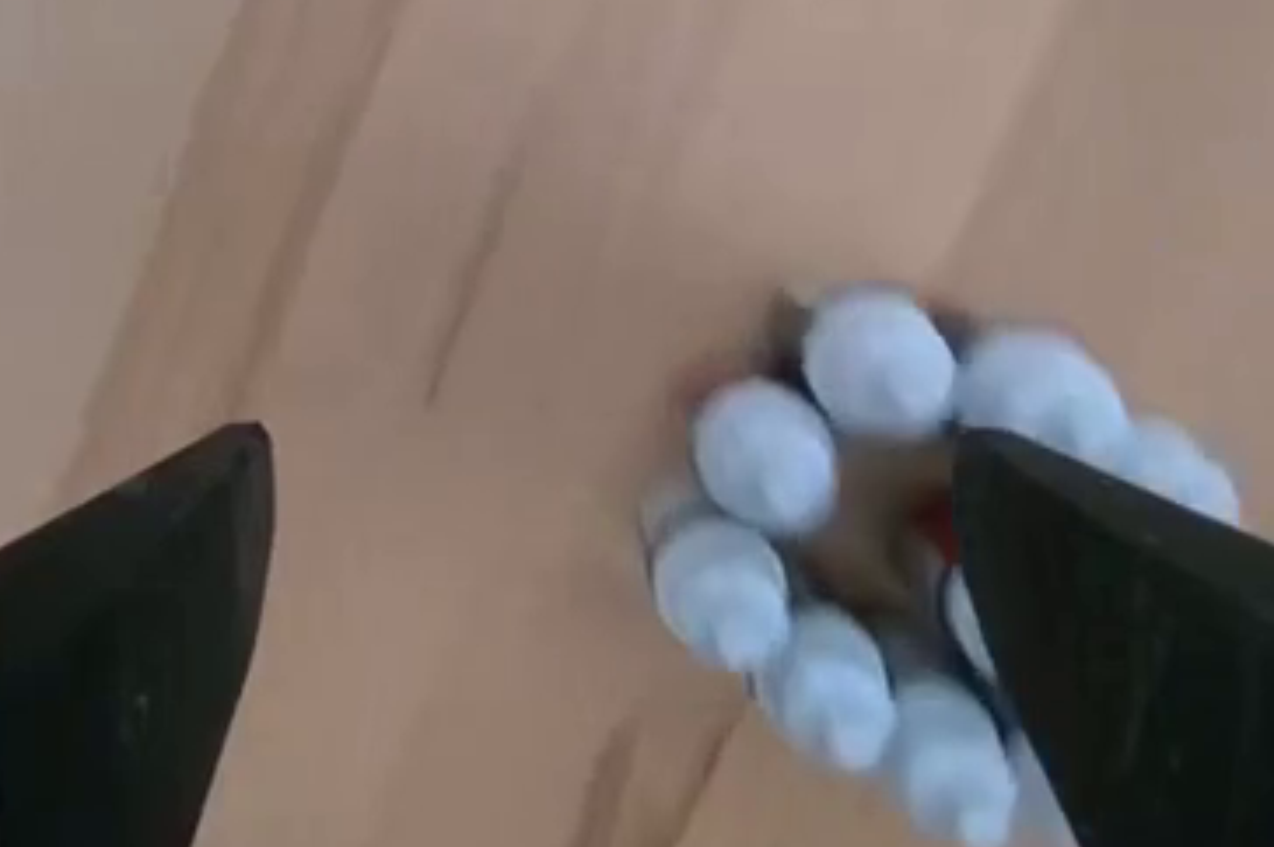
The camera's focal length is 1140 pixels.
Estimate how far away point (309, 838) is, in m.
0.190
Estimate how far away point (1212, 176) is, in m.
0.172
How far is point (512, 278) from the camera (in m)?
0.177
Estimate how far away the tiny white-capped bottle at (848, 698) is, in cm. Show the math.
Real size ≈ 1.8 cm
Endpoints: (781, 655), (893, 727)
Size in pixels = √((893 − 781)² + (727 − 655)²) = 133 px
Depth = focal length × real size / size in pixels = 1140 × 1.8 / 133 = 15.4 cm
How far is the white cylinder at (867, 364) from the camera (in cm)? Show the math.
Real size ≈ 1.9 cm
Endpoints: (803, 364), (953, 364)
Size in pixels = 953 − 803 = 150 px
Depth = focal length × real size / size in pixels = 1140 × 1.9 / 150 = 14.4 cm
